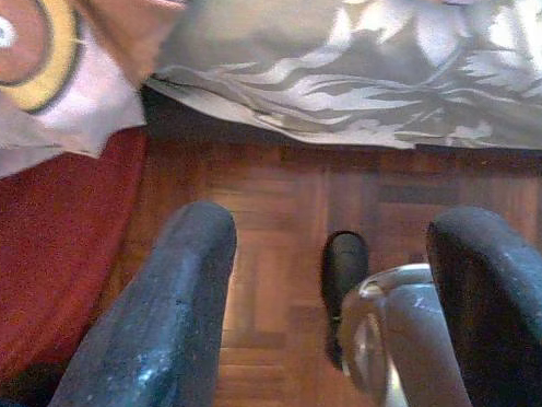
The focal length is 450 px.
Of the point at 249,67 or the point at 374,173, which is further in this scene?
the point at 374,173

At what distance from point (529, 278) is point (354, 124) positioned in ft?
1.292

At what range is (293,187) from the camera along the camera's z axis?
2.221 feet

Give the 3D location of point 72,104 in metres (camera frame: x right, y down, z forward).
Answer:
(-0.111, -0.055, 0.252)

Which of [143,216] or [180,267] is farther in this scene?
[143,216]

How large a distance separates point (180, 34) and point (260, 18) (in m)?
0.055

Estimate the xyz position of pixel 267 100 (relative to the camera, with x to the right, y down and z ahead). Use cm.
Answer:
(-0.4, -9.3, 39.7)

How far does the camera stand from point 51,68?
0.769 ft

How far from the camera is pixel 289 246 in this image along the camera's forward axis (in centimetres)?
67.8

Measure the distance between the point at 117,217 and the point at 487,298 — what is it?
60.2 cm

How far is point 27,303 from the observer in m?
0.502

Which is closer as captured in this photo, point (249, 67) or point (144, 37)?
point (144, 37)

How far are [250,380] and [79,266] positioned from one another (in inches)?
12.05

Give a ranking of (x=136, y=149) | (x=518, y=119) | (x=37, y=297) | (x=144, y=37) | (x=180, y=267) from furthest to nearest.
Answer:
1. (x=136, y=149)
2. (x=37, y=297)
3. (x=518, y=119)
4. (x=144, y=37)
5. (x=180, y=267)

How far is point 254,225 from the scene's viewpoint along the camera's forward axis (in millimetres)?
678

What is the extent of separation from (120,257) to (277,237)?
0.238 metres

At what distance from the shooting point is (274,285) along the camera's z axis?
2.226 ft

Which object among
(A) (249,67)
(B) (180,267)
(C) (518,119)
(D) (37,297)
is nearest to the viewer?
(B) (180,267)

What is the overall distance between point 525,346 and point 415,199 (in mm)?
642

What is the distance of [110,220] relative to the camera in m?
0.608

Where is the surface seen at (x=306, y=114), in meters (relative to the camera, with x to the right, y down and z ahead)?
(0.033, -0.085, 0.418)

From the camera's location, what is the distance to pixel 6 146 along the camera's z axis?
30.9 cm

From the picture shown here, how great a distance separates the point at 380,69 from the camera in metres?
0.322
